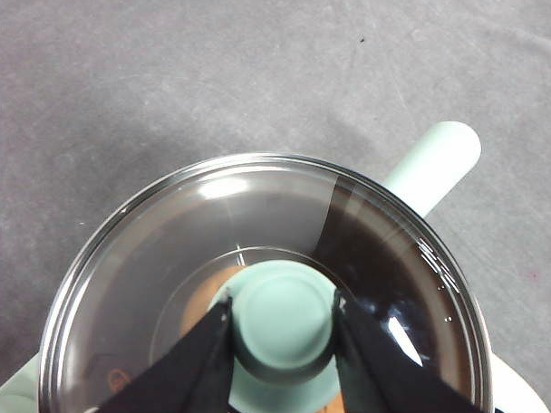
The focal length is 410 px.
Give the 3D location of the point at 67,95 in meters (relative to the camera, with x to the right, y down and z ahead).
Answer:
(-0.175, -0.094, 0.354)

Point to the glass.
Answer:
[201,307]

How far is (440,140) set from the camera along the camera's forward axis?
22.3 centimetres

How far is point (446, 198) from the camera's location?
342 millimetres

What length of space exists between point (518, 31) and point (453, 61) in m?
0.09

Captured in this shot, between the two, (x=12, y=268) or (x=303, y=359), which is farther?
(x=12, y=268)

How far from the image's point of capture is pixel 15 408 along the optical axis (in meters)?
0.20

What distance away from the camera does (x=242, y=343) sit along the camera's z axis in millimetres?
107

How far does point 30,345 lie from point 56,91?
8.10 inches

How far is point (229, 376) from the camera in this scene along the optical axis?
0.11 metres

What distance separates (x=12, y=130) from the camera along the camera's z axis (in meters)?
0.34

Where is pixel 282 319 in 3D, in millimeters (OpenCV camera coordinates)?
(2, 30, 108)

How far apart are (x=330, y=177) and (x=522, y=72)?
0.33 metres

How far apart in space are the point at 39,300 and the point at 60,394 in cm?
17.3

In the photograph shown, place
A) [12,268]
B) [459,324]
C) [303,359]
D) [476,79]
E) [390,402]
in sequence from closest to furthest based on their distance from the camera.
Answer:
1. [390,402]
2. [303,359]
3. [459,324]
4. [12,268]
5. [476,79]

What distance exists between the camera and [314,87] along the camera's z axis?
376mm

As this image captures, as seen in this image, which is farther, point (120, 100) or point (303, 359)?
point (120, 100)

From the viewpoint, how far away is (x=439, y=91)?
38.3cm
